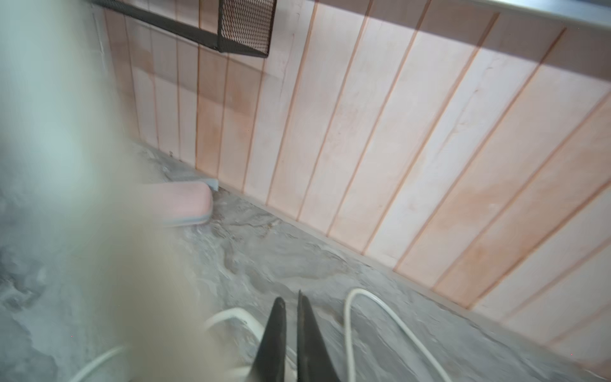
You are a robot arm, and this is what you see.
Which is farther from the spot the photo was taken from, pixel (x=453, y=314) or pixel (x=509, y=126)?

pixel (x=453, y=314)

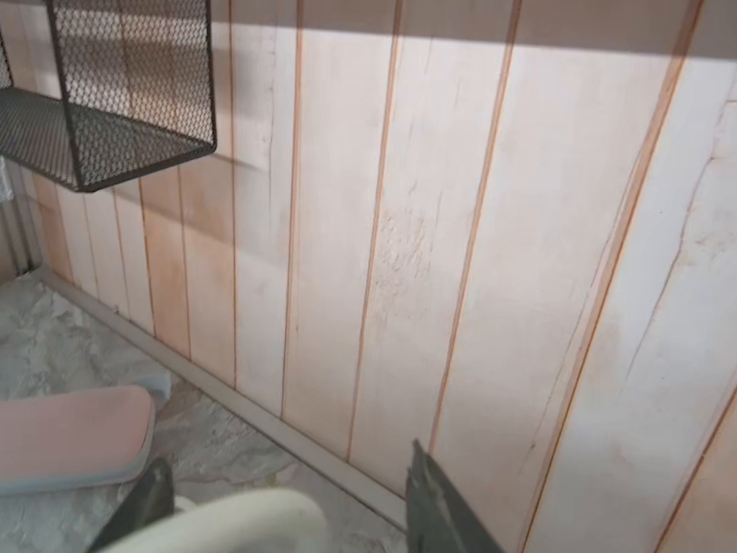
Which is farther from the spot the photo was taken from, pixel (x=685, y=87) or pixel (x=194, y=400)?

pixel (x=194, y=400)

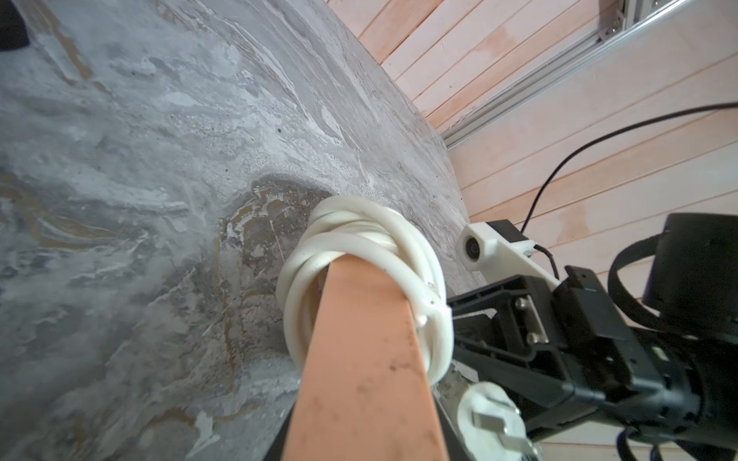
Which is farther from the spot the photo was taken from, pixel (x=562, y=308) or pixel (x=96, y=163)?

pixel (x=562, y=308)

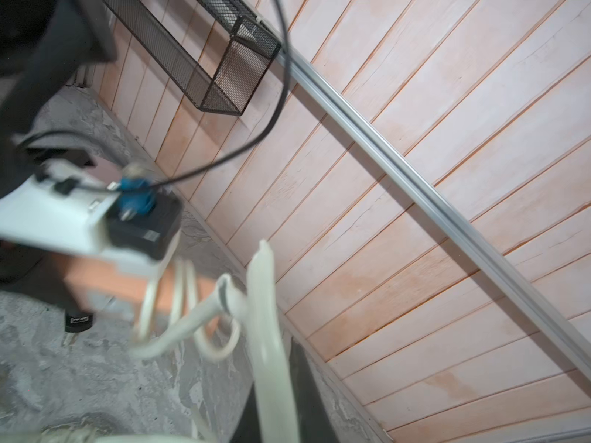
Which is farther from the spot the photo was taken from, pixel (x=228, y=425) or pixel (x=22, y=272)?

pixel (x=228, y=425)

